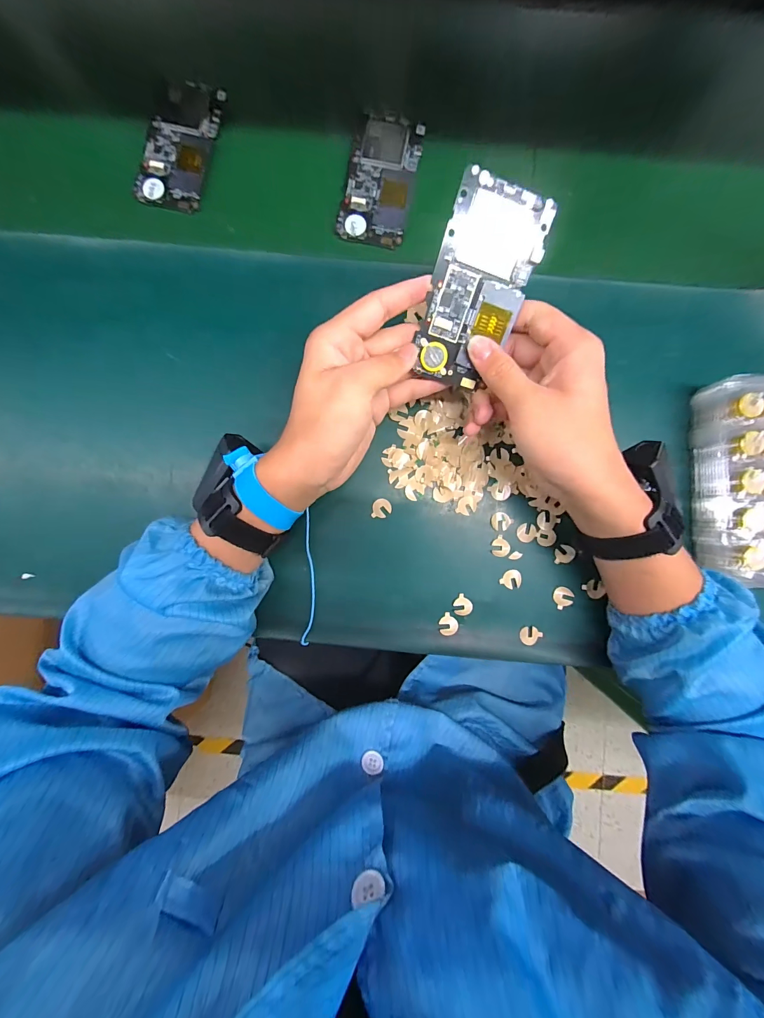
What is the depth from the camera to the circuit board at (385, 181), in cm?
34.4
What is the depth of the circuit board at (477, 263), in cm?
25.4
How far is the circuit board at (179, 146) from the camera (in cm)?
34.7
